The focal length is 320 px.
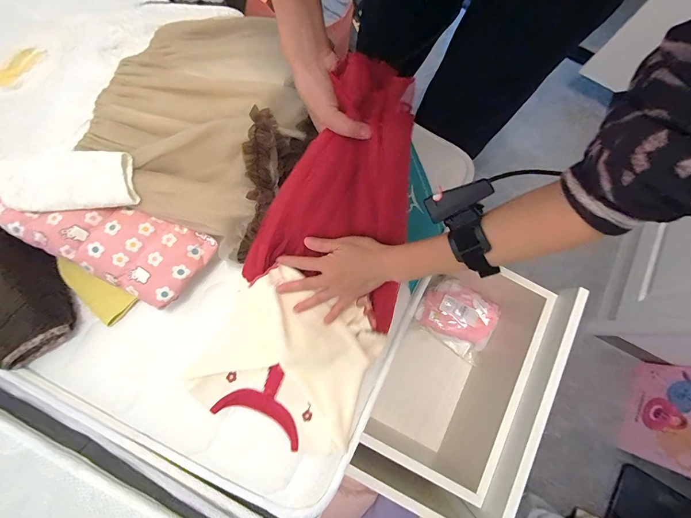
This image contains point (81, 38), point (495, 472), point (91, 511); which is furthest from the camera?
point (495, 472)

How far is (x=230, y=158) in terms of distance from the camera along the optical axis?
466mm

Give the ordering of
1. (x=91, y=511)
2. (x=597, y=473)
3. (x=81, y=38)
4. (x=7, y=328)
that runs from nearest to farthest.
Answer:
1. (x=91, y=511)
2. (x=7, y=328)
3. (x=81, y=38)
4. (x=597, y=473)

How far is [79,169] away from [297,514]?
1.864ft

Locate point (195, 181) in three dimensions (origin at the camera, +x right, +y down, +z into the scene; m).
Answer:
(-0.211, -0.109, 0.454)

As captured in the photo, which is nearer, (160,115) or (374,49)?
(160,115)

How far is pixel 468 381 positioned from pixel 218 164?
785 millimetres

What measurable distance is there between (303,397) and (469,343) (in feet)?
1.770

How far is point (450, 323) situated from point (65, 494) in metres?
0.768

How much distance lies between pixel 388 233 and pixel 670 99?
25.6 cm

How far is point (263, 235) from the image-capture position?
41.9 centimetres

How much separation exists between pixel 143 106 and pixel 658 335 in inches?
48.54

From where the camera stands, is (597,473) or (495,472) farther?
(597,473)

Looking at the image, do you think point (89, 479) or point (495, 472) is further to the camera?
point (495, 472)

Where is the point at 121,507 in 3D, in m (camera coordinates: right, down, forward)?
(-0.275, 0.305, 0.397)

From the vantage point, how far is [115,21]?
51.8 cm

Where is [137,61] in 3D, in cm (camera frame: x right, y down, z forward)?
(-30.0, -28.6, 46.7)

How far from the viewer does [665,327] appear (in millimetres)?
791

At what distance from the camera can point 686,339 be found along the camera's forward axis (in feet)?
2.623

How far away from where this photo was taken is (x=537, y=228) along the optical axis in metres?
0.300

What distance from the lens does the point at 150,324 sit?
497mm

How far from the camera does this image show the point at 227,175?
474 millimetres

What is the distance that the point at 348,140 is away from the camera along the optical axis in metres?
0.363
